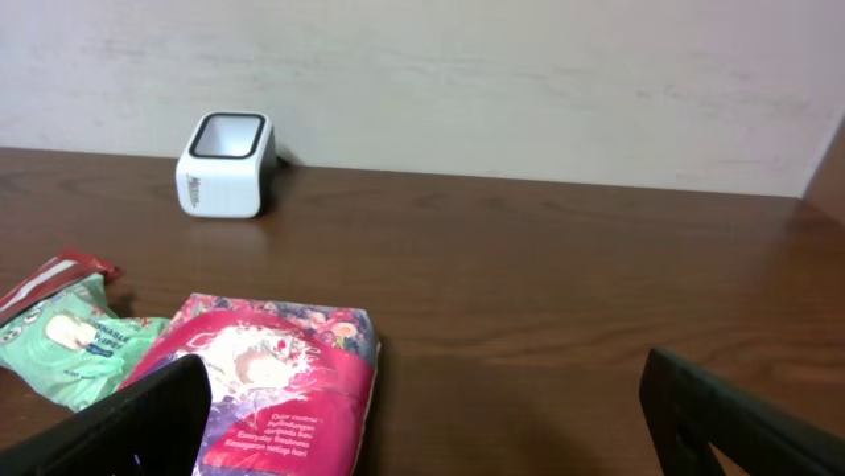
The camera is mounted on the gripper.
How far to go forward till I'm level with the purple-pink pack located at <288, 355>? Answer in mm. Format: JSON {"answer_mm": 110}
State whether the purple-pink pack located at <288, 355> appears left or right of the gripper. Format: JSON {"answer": "left"}
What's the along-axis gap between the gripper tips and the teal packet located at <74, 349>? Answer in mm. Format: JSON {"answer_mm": 132}
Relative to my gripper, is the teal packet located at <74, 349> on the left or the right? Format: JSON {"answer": "left"}
